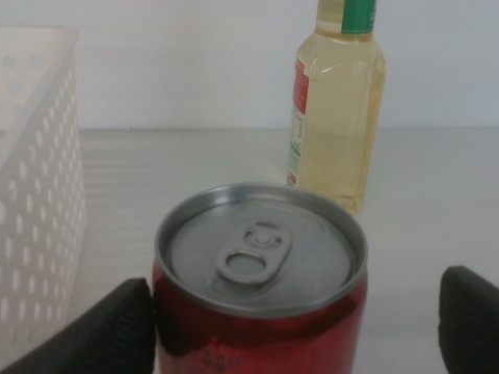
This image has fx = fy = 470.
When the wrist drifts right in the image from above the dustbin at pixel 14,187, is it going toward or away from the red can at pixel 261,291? Toward.
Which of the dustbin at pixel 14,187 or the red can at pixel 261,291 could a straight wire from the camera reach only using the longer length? The dustbin.
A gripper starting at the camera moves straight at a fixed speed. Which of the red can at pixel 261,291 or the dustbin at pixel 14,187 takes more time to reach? The dustbin.
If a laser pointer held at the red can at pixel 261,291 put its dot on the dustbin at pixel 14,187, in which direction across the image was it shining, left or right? Left.
